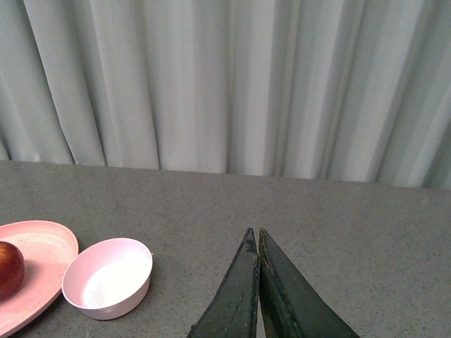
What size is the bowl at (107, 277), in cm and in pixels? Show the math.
Actual size: about 11.8 cm
Edges: (84, 312), (136, 240)
Size in the image = sqrt((136 - 84)^2 + (312 - 240)^2) = 89 px
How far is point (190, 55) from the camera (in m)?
0.560
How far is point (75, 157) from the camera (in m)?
0.711
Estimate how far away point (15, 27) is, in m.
0.549
